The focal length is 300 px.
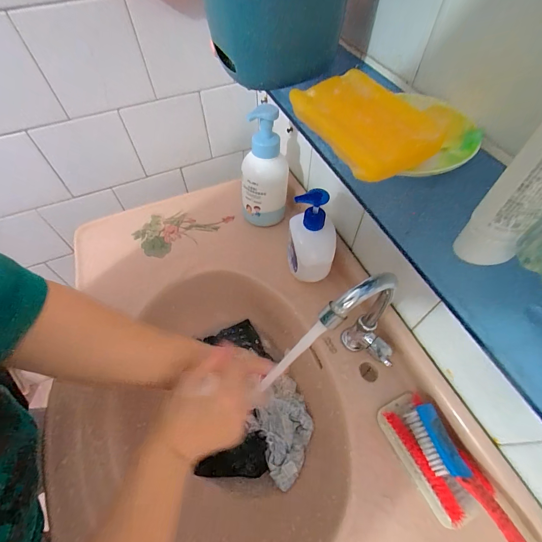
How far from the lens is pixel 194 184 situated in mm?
705

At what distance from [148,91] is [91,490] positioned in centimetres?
59.5

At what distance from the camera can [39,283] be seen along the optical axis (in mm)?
303

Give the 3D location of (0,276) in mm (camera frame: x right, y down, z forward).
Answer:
(-244, 5, 272)

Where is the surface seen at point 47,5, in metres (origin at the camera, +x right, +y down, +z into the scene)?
(-0.295, -0.351, 0.394)

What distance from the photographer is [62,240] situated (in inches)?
26.25

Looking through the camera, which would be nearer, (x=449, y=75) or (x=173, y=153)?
(x=449, y=75)

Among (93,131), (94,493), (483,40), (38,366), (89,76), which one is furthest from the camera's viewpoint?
(93,131)

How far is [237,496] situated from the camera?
16.45 inches

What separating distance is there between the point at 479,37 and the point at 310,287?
1.152ft

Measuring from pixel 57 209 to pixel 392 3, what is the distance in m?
0.663

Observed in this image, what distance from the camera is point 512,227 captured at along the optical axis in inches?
5.76

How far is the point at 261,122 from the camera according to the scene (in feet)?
1.469

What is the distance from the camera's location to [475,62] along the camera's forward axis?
22.7 cm

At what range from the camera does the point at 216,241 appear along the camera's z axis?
0.554m

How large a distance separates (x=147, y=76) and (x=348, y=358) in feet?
1.856

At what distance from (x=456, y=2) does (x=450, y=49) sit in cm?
2.9

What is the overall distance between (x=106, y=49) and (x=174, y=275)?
0.361 m

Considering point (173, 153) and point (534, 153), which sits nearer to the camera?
point (534, 153)

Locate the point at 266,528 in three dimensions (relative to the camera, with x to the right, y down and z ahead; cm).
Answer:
(-0.6, 31.8, 37.5)

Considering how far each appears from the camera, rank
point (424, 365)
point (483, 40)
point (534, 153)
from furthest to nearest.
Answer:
1. point (424, 365)
2. point (483, 40)
3. point (534, 153)

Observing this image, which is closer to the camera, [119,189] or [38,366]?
[38,366]

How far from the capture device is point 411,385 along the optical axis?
0.412 metres
